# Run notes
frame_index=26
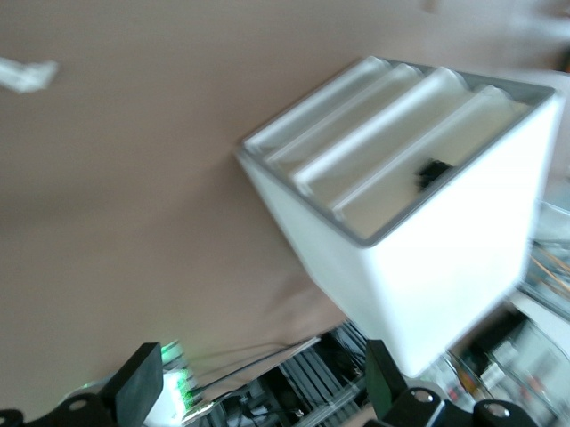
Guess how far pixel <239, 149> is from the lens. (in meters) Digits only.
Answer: 0.516
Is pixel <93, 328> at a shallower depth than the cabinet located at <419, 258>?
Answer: no
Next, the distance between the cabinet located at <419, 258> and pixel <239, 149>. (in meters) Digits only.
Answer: 0.302
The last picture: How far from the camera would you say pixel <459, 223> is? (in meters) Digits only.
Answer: 0.355
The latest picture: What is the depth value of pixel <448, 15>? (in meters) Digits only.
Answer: 0.593
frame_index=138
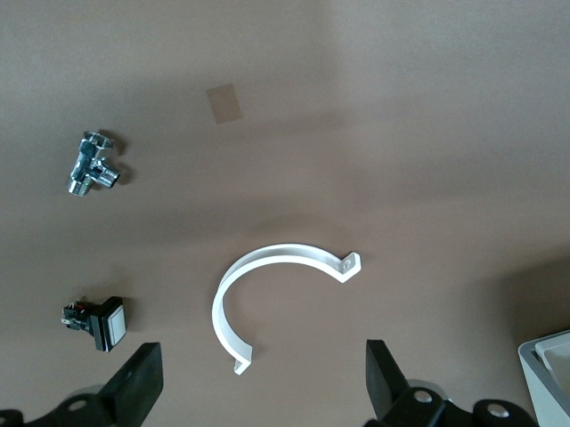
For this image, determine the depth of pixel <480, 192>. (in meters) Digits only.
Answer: 0.328
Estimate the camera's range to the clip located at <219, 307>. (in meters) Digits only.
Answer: 0.372
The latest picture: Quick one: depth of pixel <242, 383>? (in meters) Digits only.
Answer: 0.436
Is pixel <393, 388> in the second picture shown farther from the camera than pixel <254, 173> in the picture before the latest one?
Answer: no
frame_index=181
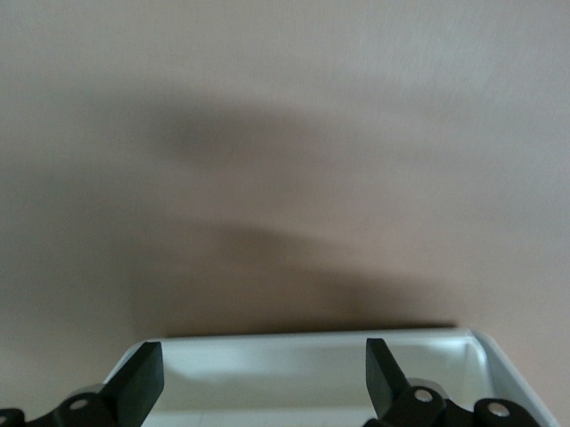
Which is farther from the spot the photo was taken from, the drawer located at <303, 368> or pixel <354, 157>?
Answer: drawer located at <303, 368>
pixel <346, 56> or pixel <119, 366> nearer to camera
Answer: pixel <346, 56>
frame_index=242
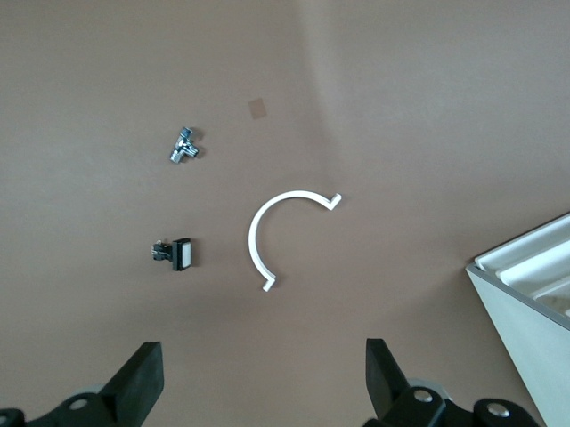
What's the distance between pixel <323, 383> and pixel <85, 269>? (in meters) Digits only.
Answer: 0.466
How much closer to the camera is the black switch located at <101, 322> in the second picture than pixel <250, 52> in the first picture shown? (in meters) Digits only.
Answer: 0.099
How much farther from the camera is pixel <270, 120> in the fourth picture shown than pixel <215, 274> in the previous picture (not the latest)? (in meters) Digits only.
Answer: 0.293
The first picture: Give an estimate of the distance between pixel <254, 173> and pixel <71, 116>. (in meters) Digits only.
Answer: 0.235
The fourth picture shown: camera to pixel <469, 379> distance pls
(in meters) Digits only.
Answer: 0.593
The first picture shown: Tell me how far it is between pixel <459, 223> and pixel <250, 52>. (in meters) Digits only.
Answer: 0.335
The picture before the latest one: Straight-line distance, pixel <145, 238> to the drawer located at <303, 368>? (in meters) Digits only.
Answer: 0.154
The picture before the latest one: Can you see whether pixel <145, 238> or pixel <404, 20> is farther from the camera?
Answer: pixel <145, 238>
